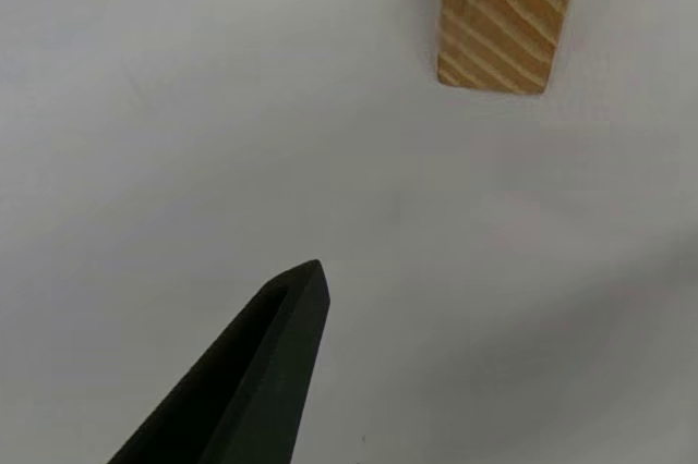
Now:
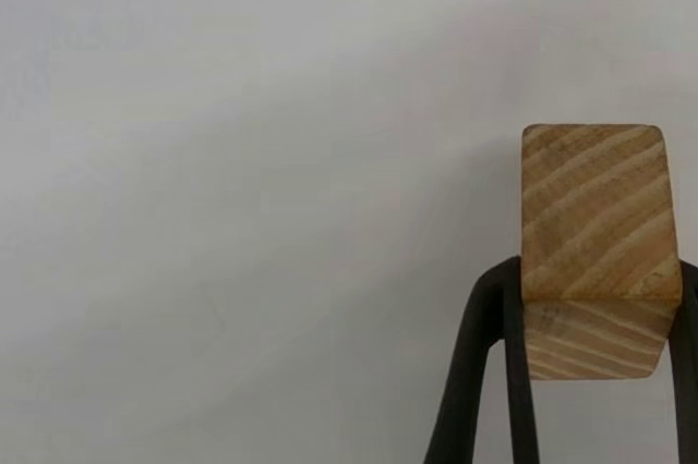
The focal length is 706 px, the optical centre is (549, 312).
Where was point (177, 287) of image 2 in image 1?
[127, 115]
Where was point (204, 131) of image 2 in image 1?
out of view
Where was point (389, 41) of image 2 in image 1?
out of view
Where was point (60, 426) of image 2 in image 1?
[19, 269]
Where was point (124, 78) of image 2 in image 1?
out of view
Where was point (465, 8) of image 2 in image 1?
out of view
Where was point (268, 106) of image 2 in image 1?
out of view
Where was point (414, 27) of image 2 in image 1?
out of view
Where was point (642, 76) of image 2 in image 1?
out of view
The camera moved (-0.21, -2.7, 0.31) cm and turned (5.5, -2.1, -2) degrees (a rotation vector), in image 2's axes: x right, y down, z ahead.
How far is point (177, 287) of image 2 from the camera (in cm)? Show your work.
Match in image 1: (127, 115)
Lens distortion: small
Without the rotation = (127, 115) rotated by (-5.5, 2.1, 2) degrees = (176, 176)
Disparity in y = 176 - 287 = -111 px
Pixels from centre = 176 - 312 = -136 px
Depth = (focal length * move down - pixels from centre * move ahead) / disparity = (706 * (-2.7) - (-136) * 0.31) / (-111) = (-1906.2 - (-42.16)) / (-111) = -1864.04 / (-111) = 16.8 cm
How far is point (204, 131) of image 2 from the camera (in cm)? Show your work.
Match in image 1: out of view, so can't triangulate
Estimated depth ~ 15.4 cm
